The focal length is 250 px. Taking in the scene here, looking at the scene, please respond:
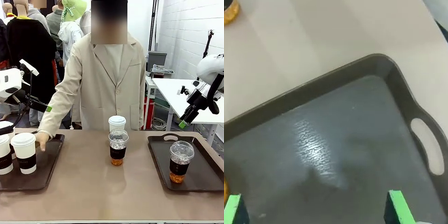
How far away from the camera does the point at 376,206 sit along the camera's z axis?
12.08 inches

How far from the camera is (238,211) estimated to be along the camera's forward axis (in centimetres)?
11.5

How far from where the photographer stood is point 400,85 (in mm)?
313

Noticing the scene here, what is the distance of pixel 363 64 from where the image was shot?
32.0cm

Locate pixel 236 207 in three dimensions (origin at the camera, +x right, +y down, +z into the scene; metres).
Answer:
(-0.052, 0.049, 0.115)

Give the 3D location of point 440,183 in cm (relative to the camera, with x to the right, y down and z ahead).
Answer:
(13.4, 9.0, 29.0)

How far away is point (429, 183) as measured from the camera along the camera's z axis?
0.966 feet

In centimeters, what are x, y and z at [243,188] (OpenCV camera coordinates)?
(-12.8, 10.4, 31.5)

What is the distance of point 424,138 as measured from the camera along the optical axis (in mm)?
307

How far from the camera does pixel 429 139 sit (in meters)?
0.30

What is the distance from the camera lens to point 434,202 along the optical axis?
0.949 ft

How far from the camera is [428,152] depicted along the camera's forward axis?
30.2 cm
